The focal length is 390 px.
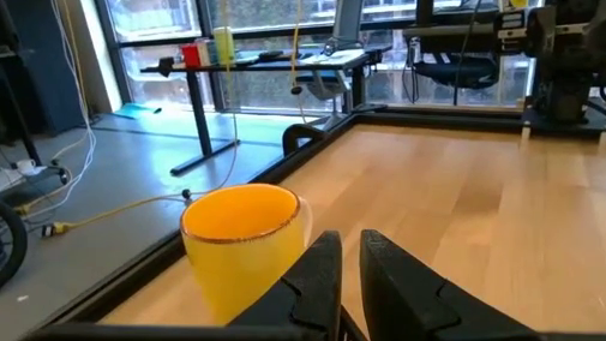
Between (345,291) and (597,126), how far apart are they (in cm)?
51.2

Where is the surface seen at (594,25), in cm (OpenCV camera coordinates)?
(32.8, -16.3, 43.8)

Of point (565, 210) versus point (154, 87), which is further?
point (154, 87)

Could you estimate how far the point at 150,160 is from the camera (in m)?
2.800

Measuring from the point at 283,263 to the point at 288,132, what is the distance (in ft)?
1.426

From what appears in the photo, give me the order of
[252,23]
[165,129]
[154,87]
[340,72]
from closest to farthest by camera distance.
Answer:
[340,72]
[252,23]
[165,129]
[154,87]

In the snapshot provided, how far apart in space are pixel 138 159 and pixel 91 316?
107.57 inches

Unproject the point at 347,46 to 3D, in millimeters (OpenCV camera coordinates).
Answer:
(319, -893, 2815)

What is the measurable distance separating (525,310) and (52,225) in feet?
7.502

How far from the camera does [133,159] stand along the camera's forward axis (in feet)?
9.367

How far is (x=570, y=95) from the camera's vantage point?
23.80 inches

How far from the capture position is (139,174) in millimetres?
2558

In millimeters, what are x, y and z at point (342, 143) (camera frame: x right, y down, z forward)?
(67, -46, 664)

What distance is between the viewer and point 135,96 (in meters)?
3.957

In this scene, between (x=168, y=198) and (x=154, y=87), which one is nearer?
(x=168, y=198)

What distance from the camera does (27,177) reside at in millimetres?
2352

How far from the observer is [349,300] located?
324mm

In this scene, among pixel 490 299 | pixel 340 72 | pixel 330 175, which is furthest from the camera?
pixel 340 72

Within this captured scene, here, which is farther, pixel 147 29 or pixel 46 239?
pixel 147 29

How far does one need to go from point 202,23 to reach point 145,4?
0.631 metres

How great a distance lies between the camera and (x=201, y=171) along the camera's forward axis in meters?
2.518

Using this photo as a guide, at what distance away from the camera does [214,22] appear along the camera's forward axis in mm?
3281

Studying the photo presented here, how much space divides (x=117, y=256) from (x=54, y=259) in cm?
29.6
